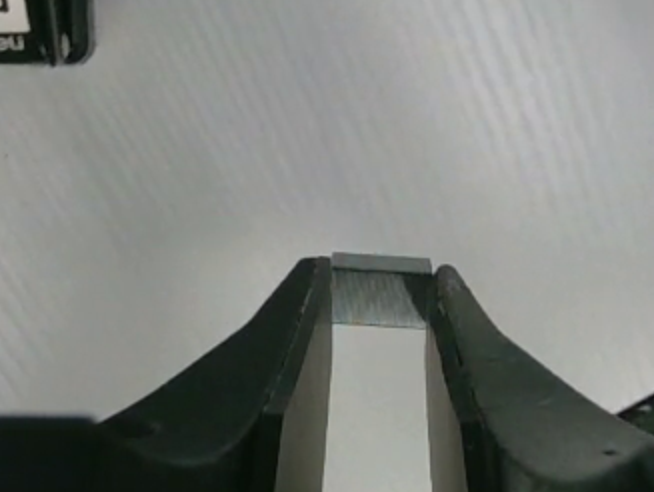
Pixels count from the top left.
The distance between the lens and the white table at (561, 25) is 0.223 metres.
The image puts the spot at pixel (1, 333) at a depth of 0.223 metres.
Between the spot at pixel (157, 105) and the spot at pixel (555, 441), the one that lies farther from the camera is the spot at pixel (157, 105).
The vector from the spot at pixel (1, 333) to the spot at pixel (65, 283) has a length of 0.022 metres.
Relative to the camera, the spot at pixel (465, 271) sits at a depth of 0.242 metres.
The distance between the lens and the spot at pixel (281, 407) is 0.087 metres.
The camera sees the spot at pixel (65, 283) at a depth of 0.222 metres.
